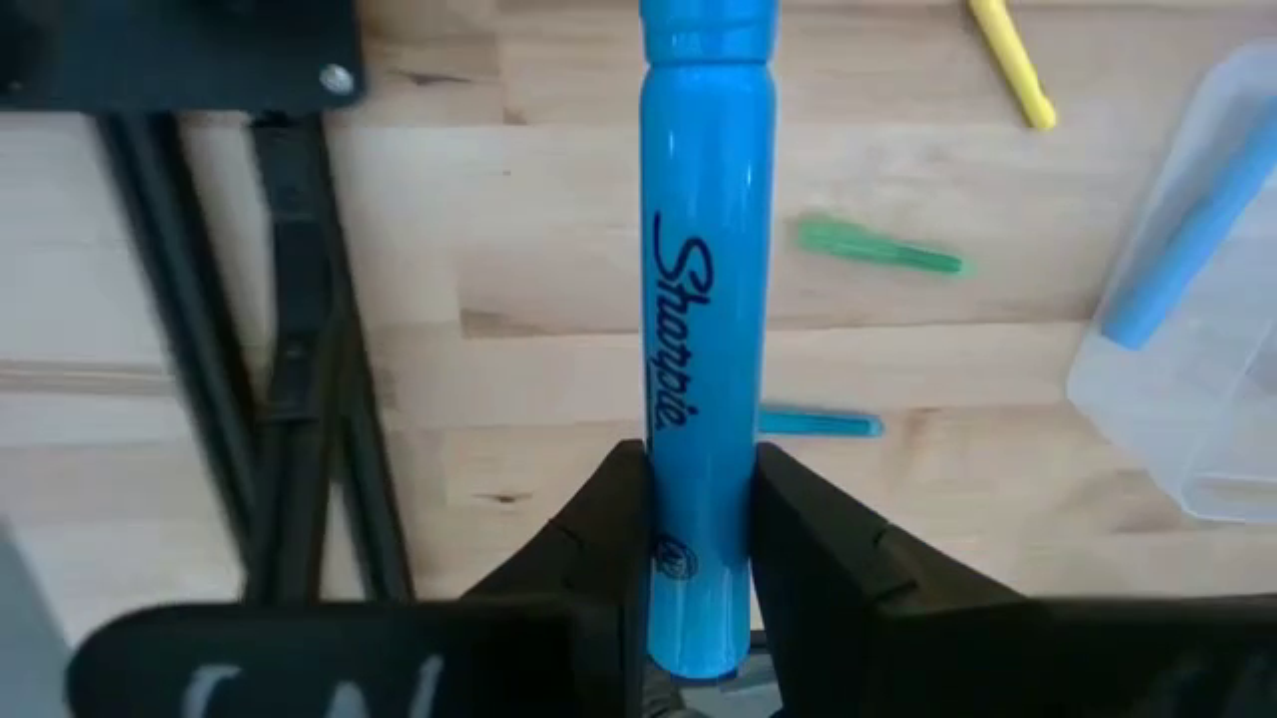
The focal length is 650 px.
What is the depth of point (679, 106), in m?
0.08
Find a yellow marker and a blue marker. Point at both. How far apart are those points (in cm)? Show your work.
Yellow marker: at (1034, 112), depth ≈ 26.8 cm
Blue marker: at (707, 36), depth ≈ 7.2 cm
Gap across the image ≈ 17.1 cm
Depth gap = 26.8 − 7.2 = 19.6 cm
Total distance = √(gap across the image² + depth gap²) = √(17.1² + 19.6²) = 26.0 cm
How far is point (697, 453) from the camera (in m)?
0.09
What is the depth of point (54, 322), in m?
0.27
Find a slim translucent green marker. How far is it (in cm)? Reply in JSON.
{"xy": [835, 238], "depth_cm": 29.0}
